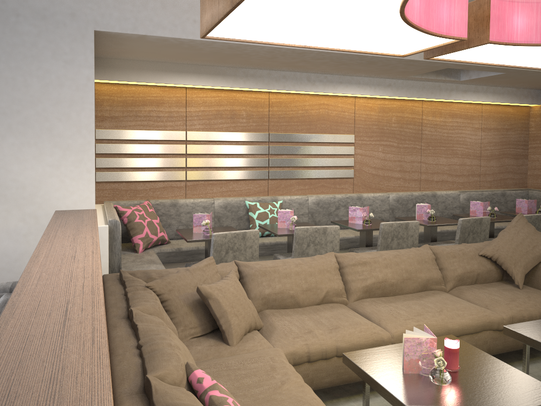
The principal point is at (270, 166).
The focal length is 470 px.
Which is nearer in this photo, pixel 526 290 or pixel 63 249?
pixel 63 249

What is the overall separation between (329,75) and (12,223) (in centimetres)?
339

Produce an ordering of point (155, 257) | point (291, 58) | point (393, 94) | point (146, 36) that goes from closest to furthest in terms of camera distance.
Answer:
1. point (146, 36)
2. point (155, 257)
3. point (291, 58)
4. point (393, 94)

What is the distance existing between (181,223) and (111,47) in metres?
1.78

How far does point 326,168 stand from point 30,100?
3.22m

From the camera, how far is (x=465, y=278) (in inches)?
131

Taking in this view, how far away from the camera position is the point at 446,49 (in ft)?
8.13

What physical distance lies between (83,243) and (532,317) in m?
2.70

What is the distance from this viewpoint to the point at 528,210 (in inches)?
209

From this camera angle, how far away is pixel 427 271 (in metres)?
3.25

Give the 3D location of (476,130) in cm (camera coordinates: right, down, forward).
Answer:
(271, -47, 614)

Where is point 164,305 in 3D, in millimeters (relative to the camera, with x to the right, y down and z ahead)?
(-550, 721, 2413)

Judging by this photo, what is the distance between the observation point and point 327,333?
8.27ft

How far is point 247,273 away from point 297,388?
98cm

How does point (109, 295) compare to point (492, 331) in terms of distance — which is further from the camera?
point (492, 331)

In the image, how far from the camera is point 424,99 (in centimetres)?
577

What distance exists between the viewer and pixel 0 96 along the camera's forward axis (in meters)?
3.04

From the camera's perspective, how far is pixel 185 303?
244 cm

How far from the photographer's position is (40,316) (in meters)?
1.05

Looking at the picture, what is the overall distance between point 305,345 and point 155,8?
8.14 ft

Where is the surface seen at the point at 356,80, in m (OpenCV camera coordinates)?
(0.96, -0.96, 5.24)

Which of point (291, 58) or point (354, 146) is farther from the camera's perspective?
point (354, 146)

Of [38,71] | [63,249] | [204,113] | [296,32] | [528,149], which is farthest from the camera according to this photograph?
[528,149]
